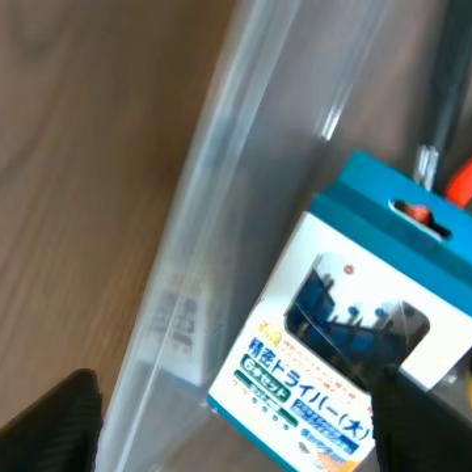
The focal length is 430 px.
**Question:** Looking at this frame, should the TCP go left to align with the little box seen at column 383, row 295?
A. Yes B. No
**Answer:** B. No

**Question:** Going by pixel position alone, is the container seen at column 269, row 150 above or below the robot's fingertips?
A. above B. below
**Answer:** A. above

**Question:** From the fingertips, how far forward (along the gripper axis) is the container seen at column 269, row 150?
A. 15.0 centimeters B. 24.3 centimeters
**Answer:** A. 15.0 centimeters

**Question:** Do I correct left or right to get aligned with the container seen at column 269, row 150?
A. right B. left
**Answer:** A. right

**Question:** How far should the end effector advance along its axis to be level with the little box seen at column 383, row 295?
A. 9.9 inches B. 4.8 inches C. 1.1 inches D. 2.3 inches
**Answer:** D. 2.3 inches

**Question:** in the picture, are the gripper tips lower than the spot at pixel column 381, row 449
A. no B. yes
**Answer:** A. no

